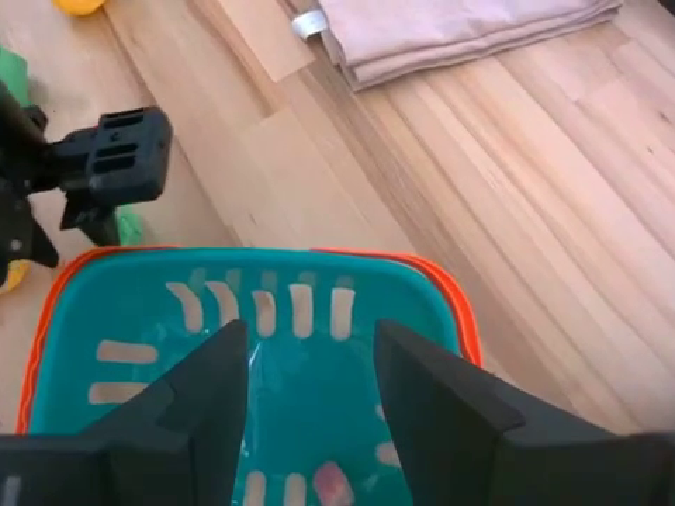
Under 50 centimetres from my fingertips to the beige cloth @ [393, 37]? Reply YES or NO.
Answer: YES.
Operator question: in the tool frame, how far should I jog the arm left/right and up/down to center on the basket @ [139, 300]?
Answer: Left by 9.7 centimetres / down by 7.3 centimetres.
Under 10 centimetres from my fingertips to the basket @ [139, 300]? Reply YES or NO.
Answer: NO.
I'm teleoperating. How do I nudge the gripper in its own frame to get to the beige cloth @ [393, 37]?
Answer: Right by 8.1 centimetres / up by 9.1 centimetres / forward by 29.5 centimetres.
